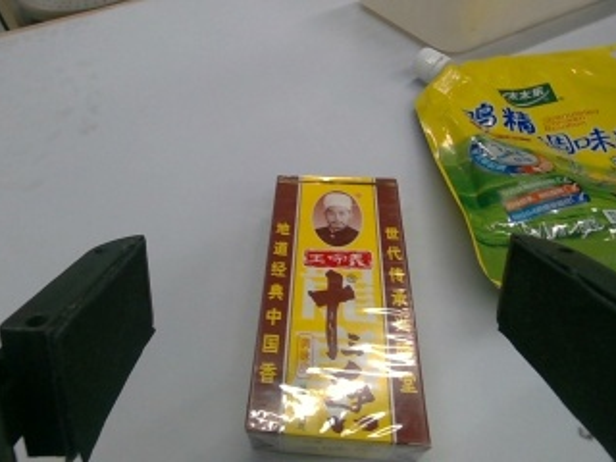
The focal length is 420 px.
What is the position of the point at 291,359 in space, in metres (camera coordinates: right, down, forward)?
(-0.006, 0.045, 0.147)

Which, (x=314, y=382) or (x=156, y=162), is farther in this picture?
(x=156, y=162)

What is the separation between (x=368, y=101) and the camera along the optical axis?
0.287m

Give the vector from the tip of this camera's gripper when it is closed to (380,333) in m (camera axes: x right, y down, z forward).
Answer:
(0.024, 0.030, 0.040)

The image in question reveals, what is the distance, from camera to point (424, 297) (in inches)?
7.48

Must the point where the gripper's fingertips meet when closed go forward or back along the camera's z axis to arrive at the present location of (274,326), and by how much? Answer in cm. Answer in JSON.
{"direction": "forward", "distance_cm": 4.1}

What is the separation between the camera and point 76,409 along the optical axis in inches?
2.54

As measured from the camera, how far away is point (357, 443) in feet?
0.433

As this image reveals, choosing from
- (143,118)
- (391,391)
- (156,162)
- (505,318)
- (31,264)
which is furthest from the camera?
(143,118)

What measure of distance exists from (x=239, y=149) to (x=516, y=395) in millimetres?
190

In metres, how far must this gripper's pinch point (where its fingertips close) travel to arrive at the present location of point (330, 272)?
0.058

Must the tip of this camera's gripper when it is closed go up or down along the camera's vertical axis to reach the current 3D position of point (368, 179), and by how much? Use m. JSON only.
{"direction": "up", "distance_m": 0.032}

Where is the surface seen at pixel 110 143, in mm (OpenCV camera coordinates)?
(-126, -56, 258)

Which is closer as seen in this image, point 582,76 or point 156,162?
point 156,162

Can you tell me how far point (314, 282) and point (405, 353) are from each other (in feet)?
0.140

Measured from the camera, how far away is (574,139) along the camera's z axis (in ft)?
0.826

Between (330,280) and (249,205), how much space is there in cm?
7.8

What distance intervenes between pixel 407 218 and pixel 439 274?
36 millimetres

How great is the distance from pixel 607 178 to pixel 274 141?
0.579 ft

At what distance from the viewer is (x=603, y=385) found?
73 mm

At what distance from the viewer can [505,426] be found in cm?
15.6

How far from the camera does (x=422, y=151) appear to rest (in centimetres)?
25.4

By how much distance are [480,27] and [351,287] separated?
0.242m

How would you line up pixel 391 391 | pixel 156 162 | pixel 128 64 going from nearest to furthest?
pixel 391 391
pixel 156 162
pixel 128 64

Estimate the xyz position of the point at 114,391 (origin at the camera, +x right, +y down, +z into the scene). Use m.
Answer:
(-0.038, 0.031, 0.078)

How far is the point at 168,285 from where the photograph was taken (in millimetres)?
192

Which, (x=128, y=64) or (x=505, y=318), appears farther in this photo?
(x=128, y=64)
